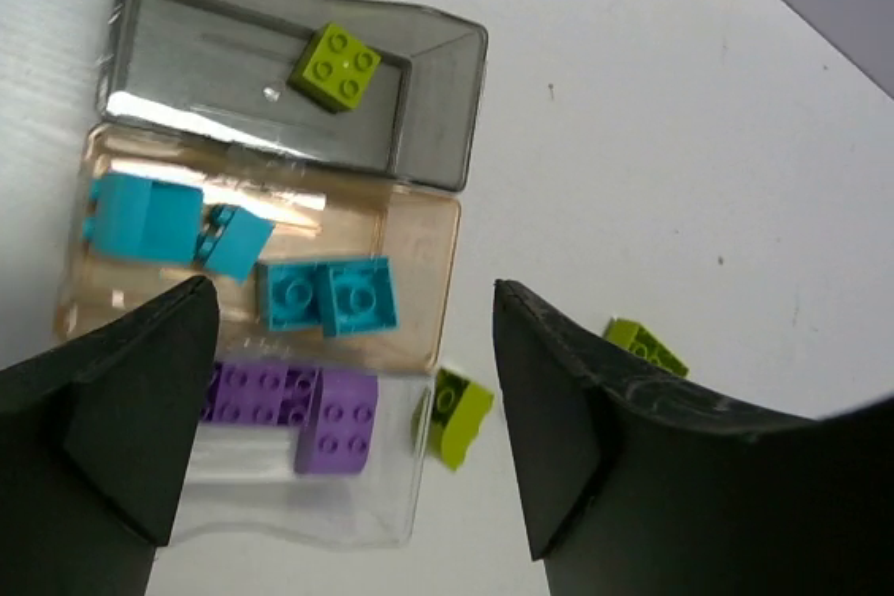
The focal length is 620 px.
Q1. What's the actual width across the small lime green lego @ (335, 67) (millimetres)? Roughly is fine. Don't use digits.
A1. Thirty-four millimetres.

Q2. What's the distance from my viewpoint to the tan translucent bin @ (328, 213) (millimetres)? Roughly is fine. Don't use digits.
A2. Three hundred thirty millimetres.

Q3. Checking: how far is the tan translucent bin @ (328, 213) from the small lime green lego @ (335, 67) (millimetres)? Roughly is fine. Don't use digits.
A3. Seventy-six millimetres.

